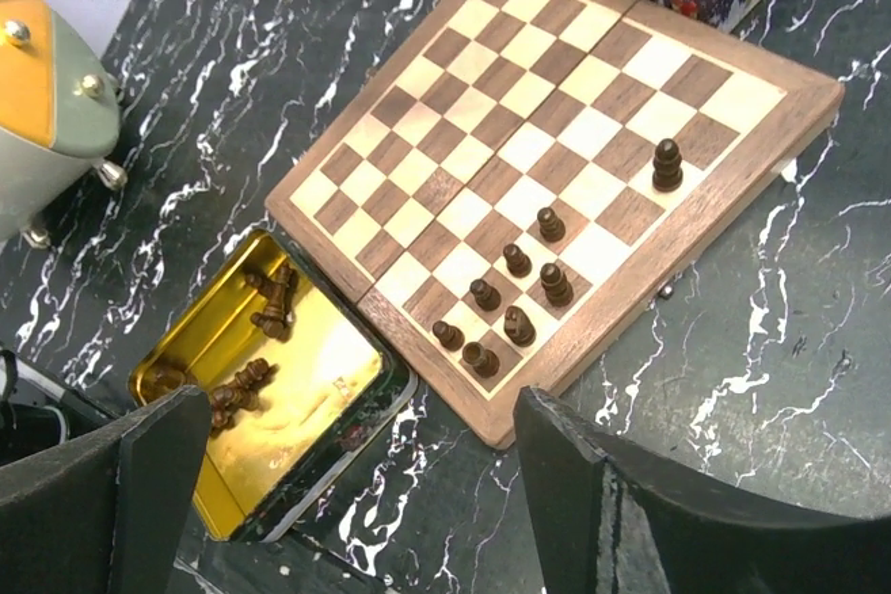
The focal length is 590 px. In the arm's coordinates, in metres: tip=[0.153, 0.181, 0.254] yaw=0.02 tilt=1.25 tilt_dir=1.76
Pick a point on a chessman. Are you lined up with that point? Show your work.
Chessman: at (274, 288)
Spot straight below the gripper: (554, 477)
Gap right in the image ≈ -0.206 m
Gap up in the image ≈ 0.160 m
Image right, in the arm's axes = (cos(yaw), sin(yaw)) = (cos(0.02), sin(0.02)) = (1.000, 0.020)
Image up, in the arm's axes = (-sin(yaw), cos(yaw)) = (-0.020, 1.000)
Move = gap right × image right + gap up × image up = -0.206 × (1.000, 0.020) + 0.160 × (-0.020, 1.000) = (-0.209, 0.156) m
Target = tip + move = (0.153, 0.181) + (-0.209, 0.156) = (-0.056, 0.337) m
Length of the move = √((-0.209)² + 0.156²) = 0.261 m
Lined up (within 0.02 m)? 0.261 ≥ 0.02, so no
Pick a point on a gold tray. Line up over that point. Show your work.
Gold tray: at (330, 362)
Spot straight below the gripper: (554, 477)
Gap right in the image ≈ -0.157 m
Gap up in the image ≈ 0.093 m
Image right, in the arm's axes = (cos(yaw), sin(yaw)) = (cos(0.02), sin(0.02)) = (1.000, 0.020)
Image up, in the arm's axes = (-sin(yaw), cos(yaw)) = (-0.020, 1.000)
Move = gap right × image right + gap up × image up = -0.157 × (1.000, 0.020) + 0.093 × (-0.020, 1.000) = (-0.159, 0.090) m
Target = tip + move = (0.153, 0.181) + (-0.159, 0.090) = (-0.006, 0.271) m
Length of the move = √((-0.159)² + 0.090²) = 0.183 m
Lined up before moving (within 0.02 m)? 0.183 ≥ 0.02, so no
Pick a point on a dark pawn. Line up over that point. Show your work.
Dark pawn: at (669, 159)
Spot straight below the gripper: (554, 477)
Gap right in the image ≈ 0.091 m
Gap up in the image ≈ 0.162 m
Image right, in the arm's axes = (cos(yaw), sin(yaw)) = (cos(0.02), sin(0.02)) = (1.000, 0.020)
Image up, in the arm's axes = (-sin(yaw), cos(yaw)) = (-0.020, 1.000)
Move = gap right × image right + gap up × image up = 0.091 × (1.000, 0.020) + 0.162 × (-0.020, 1.000) = (0.088, 0.164) m
Target = tip + move = (0.153, 0.181) + (0.088, 0.164) = (0.241, 0.345) m
Length of the move = √(0.088² + 0.164²) = 0.186 m
Lined up before moving (within 0.02 m)? 0.186 ≥ 0.02, so no
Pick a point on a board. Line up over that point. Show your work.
Board: at (509, 118)
Spot straight below the gripper: (554, 477)
Gap right in the image ≈ 0.000 m
Gap up in the image ≈ 0.244 m
Image right, in the arm's axes = (cos(yaw), sin(yaw)) = (cos(0.02), sin(0.02)) = (1.000, 0.020)
Image up, in the arm's axes = (-sin(yaw), cos(yaw)) = (-0.020, 1.000)
Move = gap right × image right + gap up × image up = 0.000 × (1.000, 0.020) + 0.244 × (-0.020, 1.000) = (-0.005, 0.244) m
Target = tip + move = (0.153, 0.181) + (-0.005, 0.244) = (0.148, 0.425) m
Length of the move = √((-0.005)² + 0.244²) = 0.244 m
Lined up before moving (within 0.02 m)? 0.244 ≥ 0.02, so no
